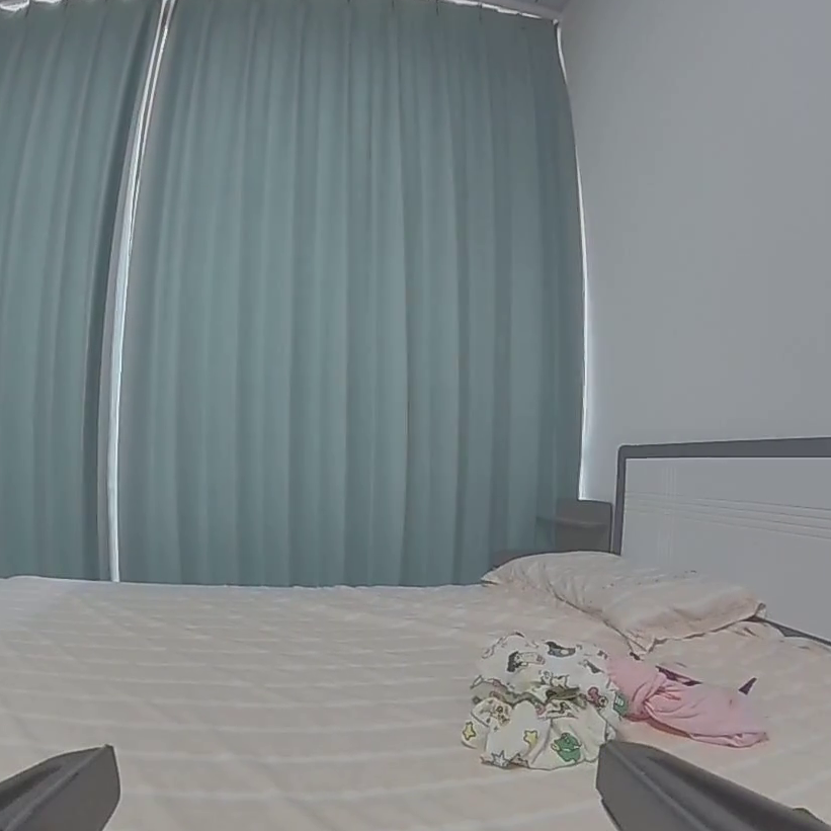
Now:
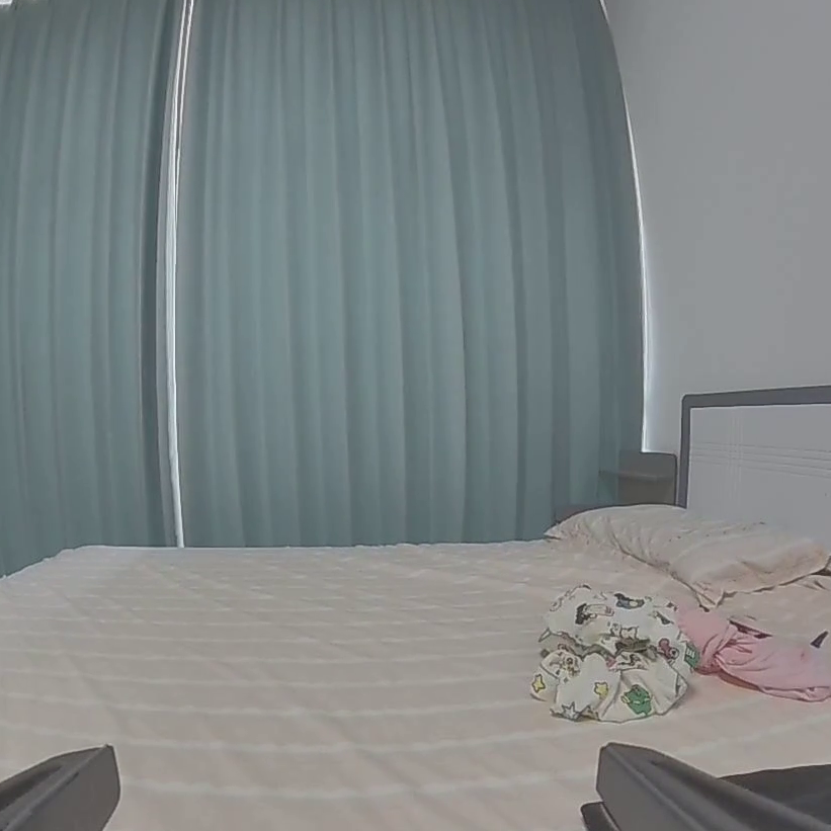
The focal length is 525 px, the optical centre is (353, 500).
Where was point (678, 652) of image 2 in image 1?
[607, 700]
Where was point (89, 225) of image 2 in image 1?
[43, 248]
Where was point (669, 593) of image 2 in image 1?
[601, 641]
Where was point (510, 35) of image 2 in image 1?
[471, 91]
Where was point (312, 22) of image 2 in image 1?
[280, 64]
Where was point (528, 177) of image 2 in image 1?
[479, 230]
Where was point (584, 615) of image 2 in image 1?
[516, 663]
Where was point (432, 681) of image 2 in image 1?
[364, 728]
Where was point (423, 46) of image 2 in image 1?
[386, 95]
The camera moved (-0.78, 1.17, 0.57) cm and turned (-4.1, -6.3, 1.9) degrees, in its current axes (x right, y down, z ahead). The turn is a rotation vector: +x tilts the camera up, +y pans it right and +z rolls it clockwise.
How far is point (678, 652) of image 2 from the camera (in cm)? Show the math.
Same point in image 1: (607, 700)
Lens distortion: too large to triangulate
Depth by eye ~ 59.1 cm
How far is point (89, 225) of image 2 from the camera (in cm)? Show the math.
Same point in image 1: (43, 248)
Lens distortion: too large to triangulate
Depth by eye ~ 174.2 cm
